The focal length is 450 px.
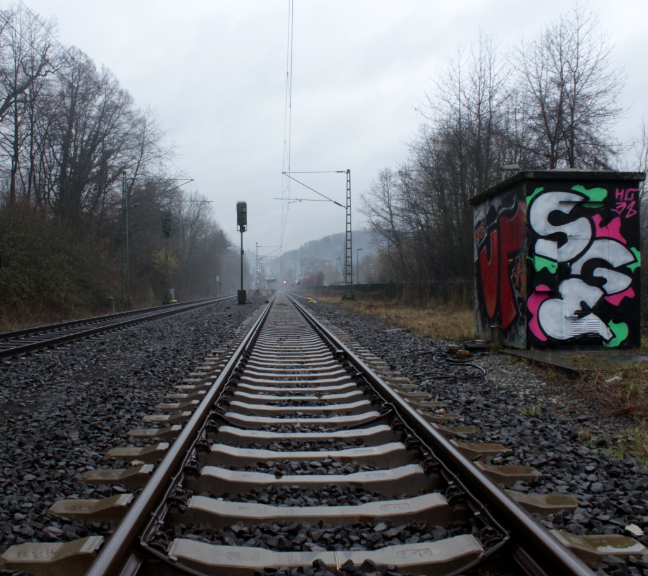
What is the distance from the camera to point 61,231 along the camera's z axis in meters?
20.2

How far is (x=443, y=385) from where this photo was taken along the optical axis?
5.19 m

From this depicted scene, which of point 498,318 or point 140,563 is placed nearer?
point 140,563

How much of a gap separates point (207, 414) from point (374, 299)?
23.0 meters

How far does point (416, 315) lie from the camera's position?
1547 centimetres

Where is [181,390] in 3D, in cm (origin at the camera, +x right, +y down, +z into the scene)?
(-154, 111, 486)

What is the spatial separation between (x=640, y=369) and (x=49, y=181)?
86.9ft

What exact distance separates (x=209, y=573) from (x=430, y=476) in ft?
4.17

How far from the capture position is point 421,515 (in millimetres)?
2094

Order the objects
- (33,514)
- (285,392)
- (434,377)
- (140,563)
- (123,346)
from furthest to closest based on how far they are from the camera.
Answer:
(123,346) > (434,377) > (285,392) > (33,514) > (140,563)

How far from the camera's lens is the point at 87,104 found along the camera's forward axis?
25094mm

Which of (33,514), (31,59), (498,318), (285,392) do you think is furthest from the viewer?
(31,59)

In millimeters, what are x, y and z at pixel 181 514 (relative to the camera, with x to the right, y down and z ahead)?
(-660, 1055, 2086)

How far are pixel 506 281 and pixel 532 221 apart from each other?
104 centimetres

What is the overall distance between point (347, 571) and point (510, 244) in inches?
237

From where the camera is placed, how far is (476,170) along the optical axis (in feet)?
59.6

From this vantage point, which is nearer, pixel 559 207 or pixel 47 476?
pixel 47 476

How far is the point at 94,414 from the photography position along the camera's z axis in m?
4.09

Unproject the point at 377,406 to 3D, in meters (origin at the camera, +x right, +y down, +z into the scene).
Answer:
(0.47, 1.03, 3.91)

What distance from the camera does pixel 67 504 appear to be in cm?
218

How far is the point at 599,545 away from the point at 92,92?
29.9 m

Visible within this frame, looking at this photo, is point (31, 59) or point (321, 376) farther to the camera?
point (31, 59)

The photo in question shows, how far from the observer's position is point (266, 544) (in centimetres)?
191
